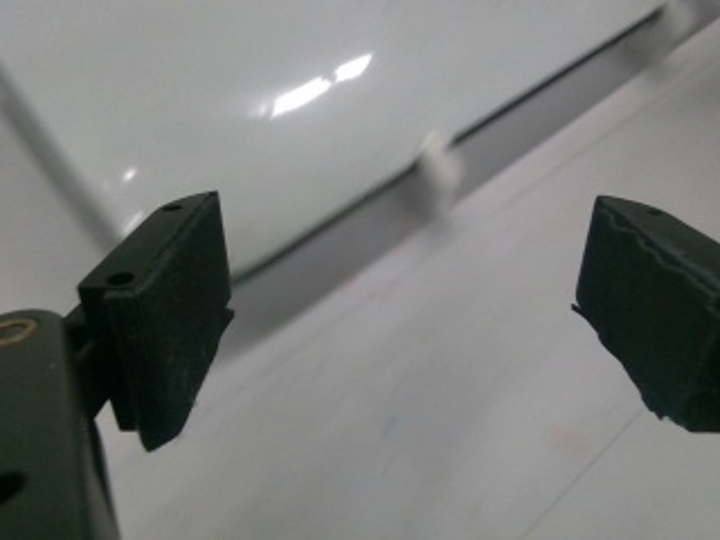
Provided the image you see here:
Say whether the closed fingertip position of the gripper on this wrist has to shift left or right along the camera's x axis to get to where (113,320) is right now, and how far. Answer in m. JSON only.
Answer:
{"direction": "left", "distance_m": 0.044}

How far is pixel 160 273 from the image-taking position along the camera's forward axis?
7.8cm

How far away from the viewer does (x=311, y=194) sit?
0.565 feet

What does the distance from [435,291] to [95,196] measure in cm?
12.1

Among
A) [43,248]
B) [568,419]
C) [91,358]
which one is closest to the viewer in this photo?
[91,358]

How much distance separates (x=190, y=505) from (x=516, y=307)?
13.2 centimetres

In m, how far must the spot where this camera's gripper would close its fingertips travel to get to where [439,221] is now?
0.108

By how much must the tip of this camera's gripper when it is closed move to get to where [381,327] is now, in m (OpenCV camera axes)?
(0.000, 0.026, 0.077)

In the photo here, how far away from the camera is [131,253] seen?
8.1 cm

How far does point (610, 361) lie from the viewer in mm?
174

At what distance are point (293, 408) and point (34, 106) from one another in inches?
4.73

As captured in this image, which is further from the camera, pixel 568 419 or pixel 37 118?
pixel 568 419

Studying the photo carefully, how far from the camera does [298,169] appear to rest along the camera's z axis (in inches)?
6.72

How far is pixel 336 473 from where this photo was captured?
0.156 metres

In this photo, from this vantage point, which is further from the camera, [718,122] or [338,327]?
[718,122]

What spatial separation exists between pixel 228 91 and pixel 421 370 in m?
0.116

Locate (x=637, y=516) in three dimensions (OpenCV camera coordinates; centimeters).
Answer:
(8.5, 7.6, 14.6)

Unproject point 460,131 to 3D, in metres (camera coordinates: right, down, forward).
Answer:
(0.041, -0.056, 0.197)

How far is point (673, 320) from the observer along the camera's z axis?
0.079 m

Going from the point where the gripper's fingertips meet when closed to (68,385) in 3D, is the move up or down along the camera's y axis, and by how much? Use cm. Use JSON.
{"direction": "down", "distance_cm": 1.9}

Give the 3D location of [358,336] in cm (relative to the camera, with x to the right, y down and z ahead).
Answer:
(0.0, 2.5, 18.3)

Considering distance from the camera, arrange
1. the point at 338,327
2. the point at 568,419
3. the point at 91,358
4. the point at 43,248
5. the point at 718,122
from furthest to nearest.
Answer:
the point at 718,122
the point at 43,248
the point at 338,327
the point at 568,419
the point at 91,358

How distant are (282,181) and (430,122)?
65 mm

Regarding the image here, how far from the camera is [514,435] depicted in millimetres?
161

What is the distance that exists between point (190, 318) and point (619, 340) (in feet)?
0.264

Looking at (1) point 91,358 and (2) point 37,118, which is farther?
(2) point 37,118

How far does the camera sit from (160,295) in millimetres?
78
